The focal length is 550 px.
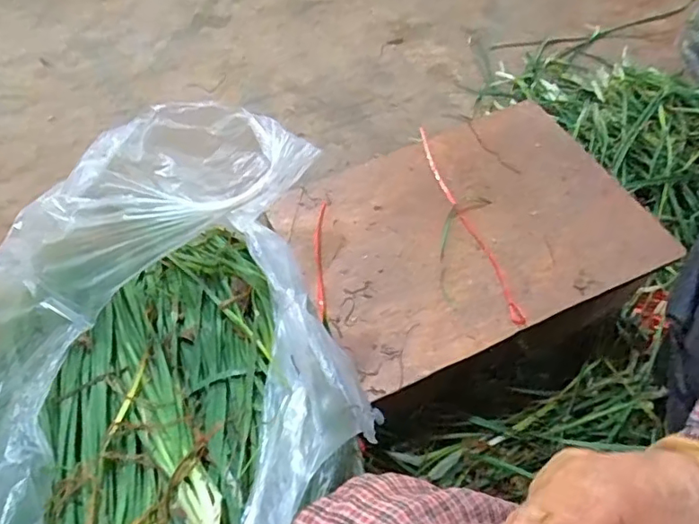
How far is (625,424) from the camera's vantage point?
75.3 cm

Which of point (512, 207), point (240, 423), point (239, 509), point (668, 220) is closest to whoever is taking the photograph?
point (239, 509)

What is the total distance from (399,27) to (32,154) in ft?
2.965

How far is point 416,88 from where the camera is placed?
127.3cm

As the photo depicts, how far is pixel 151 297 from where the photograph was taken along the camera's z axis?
0.594m

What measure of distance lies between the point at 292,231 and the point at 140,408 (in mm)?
316

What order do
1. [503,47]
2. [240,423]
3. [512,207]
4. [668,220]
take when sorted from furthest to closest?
[503,47]
[668,220]
[512,207]
[240,423]

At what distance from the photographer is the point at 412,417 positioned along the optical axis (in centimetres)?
73.8

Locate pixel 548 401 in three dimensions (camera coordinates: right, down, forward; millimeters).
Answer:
(272, 191, 750)

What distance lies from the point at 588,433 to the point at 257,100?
985mm

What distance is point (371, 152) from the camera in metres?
1.177

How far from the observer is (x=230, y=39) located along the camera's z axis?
1387 millimetres

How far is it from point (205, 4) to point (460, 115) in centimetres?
76.1

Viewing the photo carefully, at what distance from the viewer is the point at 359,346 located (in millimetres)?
634

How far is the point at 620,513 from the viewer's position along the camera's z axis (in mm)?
261

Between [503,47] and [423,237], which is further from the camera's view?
[503,47]

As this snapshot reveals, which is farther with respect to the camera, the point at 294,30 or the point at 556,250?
the point at 294,30

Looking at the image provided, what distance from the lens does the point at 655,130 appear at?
0.983m

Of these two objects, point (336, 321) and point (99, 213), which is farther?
point (336, 321)

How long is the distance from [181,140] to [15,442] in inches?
12.37

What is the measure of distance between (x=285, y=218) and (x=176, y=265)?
0.595ft

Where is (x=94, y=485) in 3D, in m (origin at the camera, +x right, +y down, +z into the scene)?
(-0.197, 0.173, 0.425)

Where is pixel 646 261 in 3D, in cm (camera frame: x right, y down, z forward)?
(36.1, -0.1, 66.6)
